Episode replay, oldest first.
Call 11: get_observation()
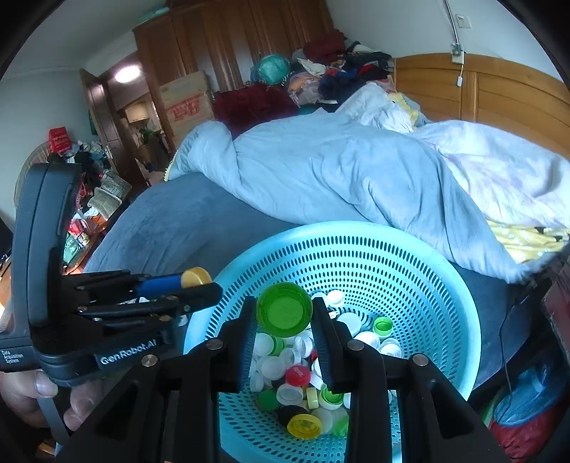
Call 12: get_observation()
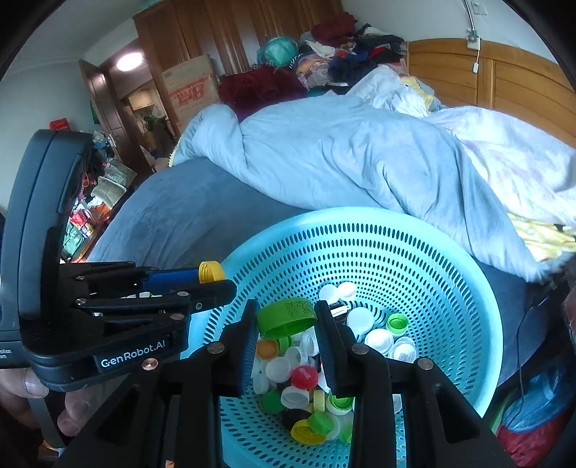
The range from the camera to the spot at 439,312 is 24.0 centimeters.
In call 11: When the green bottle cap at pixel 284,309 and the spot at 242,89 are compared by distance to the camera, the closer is the green bottle cap at pixel 284,309.
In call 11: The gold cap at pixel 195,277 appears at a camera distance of 16.8 centimeters.
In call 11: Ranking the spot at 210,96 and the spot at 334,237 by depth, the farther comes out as the spot at 210,96.
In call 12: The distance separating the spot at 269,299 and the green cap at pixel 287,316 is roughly 24.7 centimeters.
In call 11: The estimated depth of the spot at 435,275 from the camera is 24.1 centimeters.
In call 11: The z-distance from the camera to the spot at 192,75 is 128.7 centimeters.
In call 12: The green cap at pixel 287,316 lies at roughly 10.6 centimeters from the camera.
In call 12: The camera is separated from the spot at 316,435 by 18.0 centimeters.
